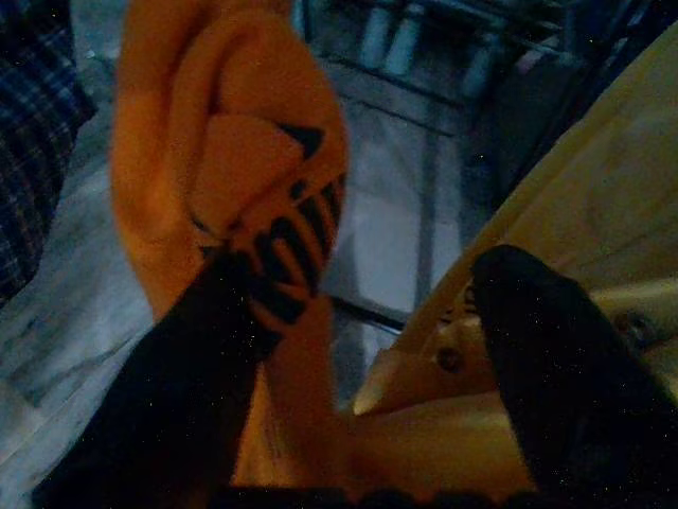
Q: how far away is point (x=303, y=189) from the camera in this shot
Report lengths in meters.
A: 0.08 m
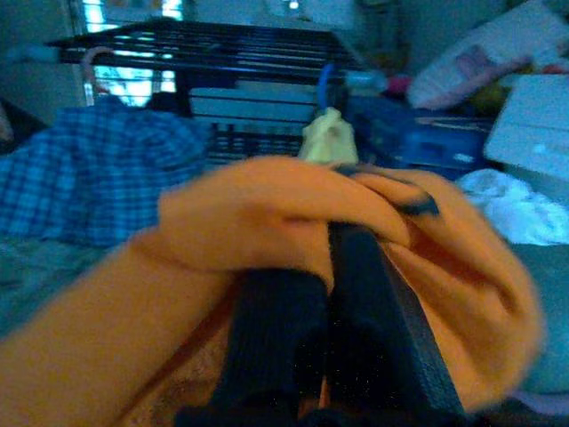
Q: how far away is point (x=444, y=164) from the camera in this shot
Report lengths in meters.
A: 0.89 m
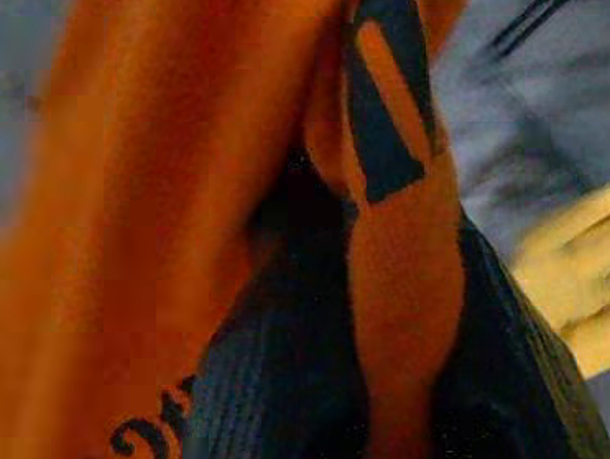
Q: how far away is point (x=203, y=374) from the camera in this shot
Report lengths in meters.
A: 0.06 m
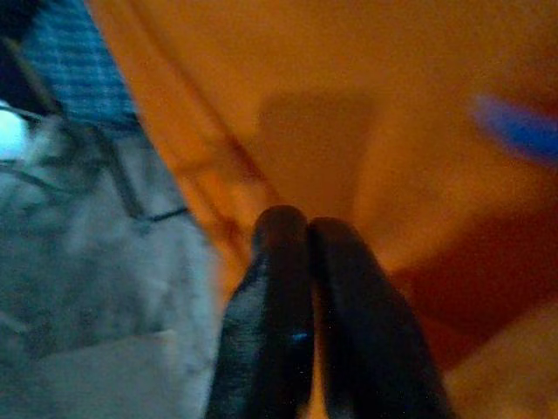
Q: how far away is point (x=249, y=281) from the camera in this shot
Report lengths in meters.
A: 0.07 m
